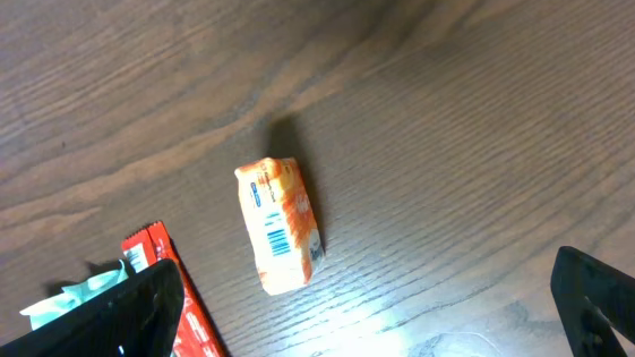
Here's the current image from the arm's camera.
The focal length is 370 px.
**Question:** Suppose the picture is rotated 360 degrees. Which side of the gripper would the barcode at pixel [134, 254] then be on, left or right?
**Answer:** left

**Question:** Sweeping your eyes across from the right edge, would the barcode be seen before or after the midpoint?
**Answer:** after

